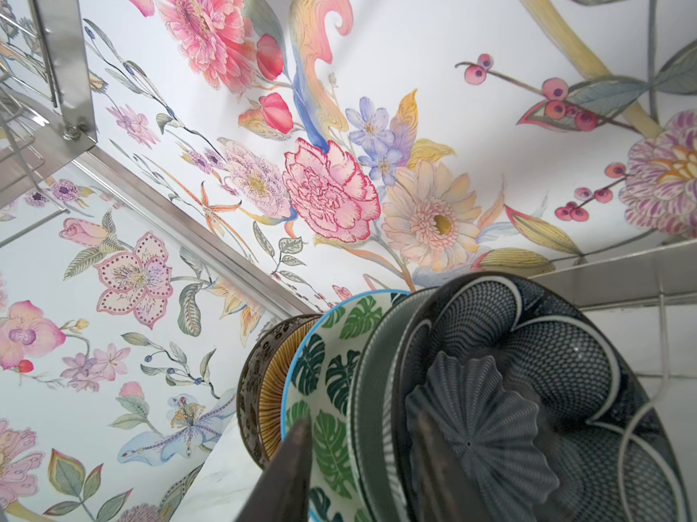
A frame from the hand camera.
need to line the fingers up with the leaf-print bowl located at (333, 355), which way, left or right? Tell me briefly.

Left!

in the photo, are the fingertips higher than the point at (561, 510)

Yes.

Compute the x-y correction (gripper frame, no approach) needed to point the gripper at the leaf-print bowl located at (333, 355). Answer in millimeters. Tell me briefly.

You'd move 16 mm left and 38 mm down.

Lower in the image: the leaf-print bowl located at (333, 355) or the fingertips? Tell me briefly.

The fingertips are lower in the image.

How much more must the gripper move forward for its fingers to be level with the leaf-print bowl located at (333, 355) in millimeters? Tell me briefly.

73 mm more.

